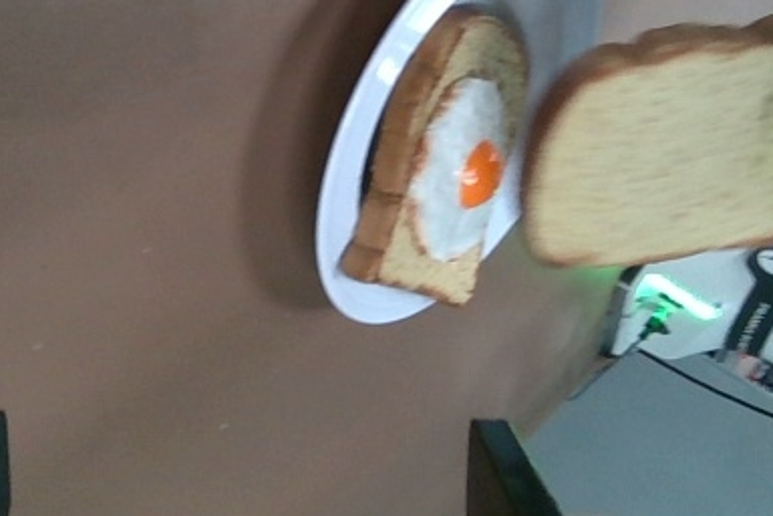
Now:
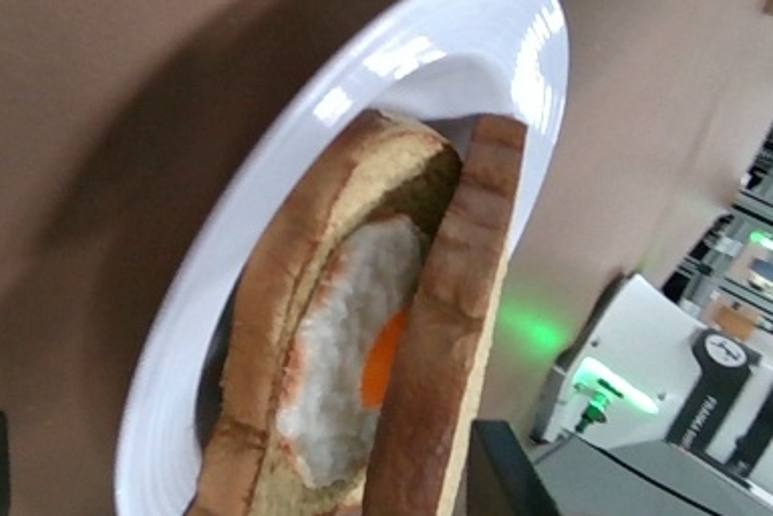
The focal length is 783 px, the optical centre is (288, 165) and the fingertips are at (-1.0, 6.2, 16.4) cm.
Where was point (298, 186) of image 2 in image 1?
[425, 41]
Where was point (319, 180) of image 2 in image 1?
[440, 38]
